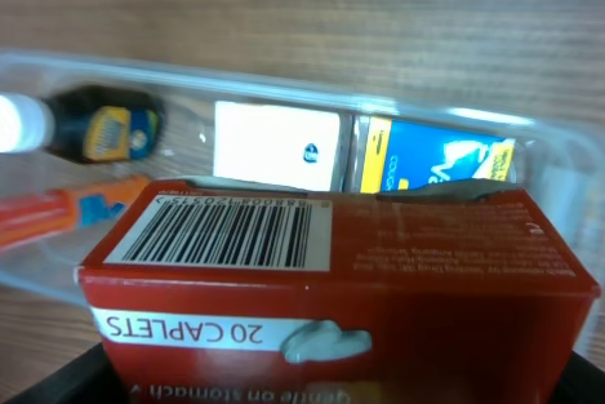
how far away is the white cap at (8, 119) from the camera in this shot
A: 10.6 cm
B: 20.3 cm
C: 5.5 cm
B

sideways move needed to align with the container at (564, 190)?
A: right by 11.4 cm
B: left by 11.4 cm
A

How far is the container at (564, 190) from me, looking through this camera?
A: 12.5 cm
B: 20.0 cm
B

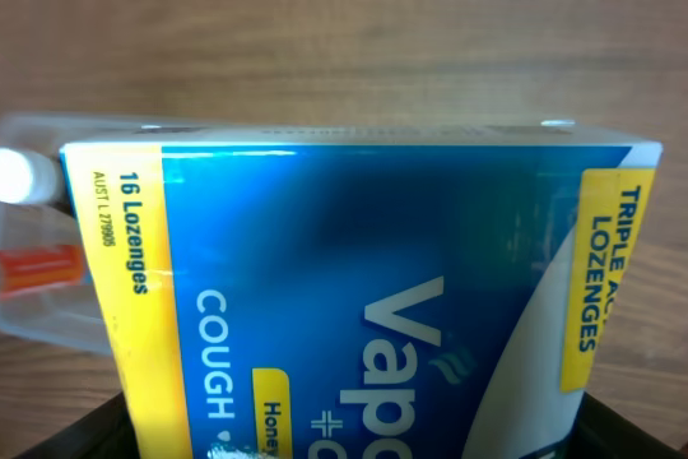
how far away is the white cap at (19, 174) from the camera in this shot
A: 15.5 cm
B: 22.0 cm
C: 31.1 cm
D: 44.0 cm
B

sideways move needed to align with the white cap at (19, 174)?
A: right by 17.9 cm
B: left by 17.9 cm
B

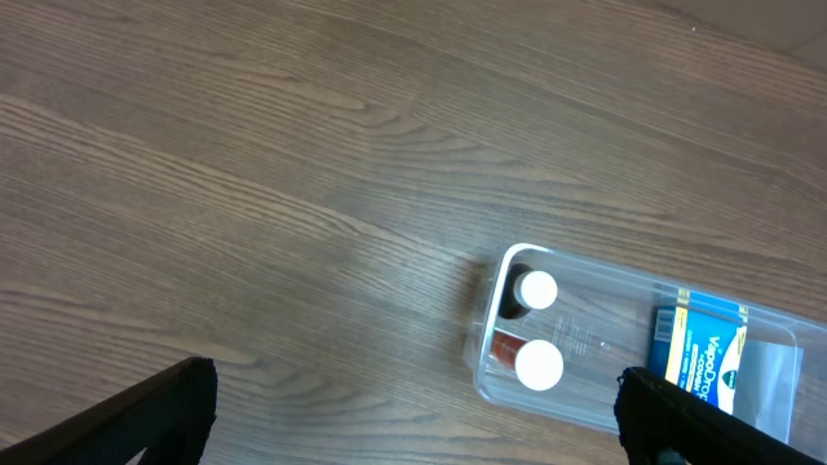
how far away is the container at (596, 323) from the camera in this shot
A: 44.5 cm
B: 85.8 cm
A

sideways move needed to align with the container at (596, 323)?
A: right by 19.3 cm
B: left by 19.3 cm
A

